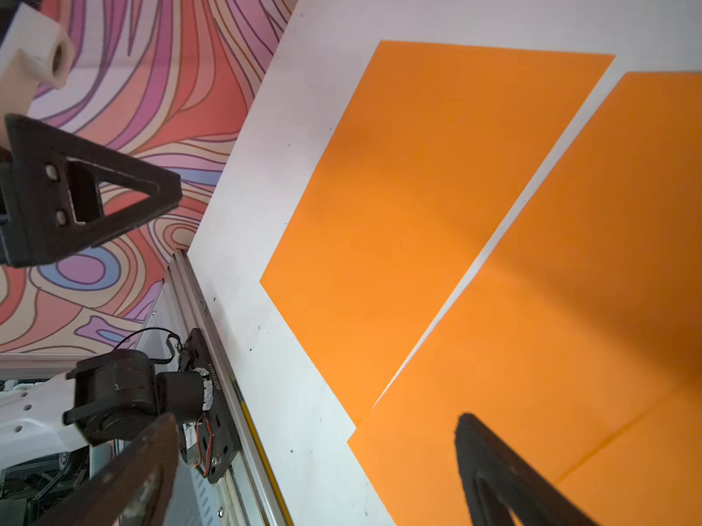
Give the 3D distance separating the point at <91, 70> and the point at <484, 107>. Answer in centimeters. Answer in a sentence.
In the real scene, the point at <91, 70> and the point at <484, 107> are separated by 52.3 centimeters, point to point.
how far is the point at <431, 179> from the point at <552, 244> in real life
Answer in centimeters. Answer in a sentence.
The distance separating the point at <552, 244> and the point at <431, 179> is roughly 10.0 centimeters.
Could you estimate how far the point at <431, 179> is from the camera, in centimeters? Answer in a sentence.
The estimated depth of the point at <431, 179> from the camera is 25.6 centimeters.
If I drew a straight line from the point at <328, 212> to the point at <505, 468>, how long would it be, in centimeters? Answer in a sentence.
The vector from the point at <328, 212> to the point at <505, 468> has a length of 27.7 centimeters.
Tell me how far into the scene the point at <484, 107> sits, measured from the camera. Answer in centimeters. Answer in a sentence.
The point at <484, 107> appears at a camera distance of 24.0 centimeters.
